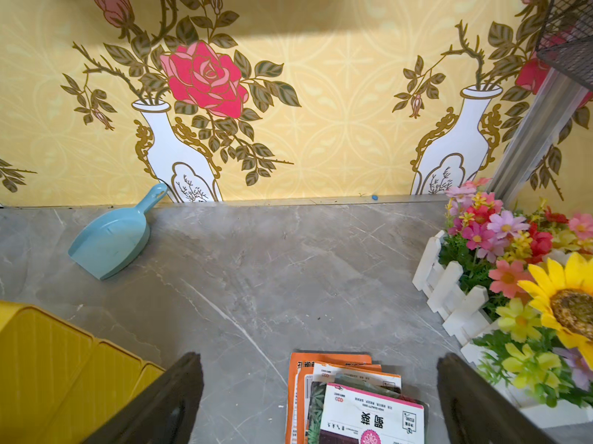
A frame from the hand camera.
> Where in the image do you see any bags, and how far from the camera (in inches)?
(356, 400), 11.5 inches
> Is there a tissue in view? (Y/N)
N
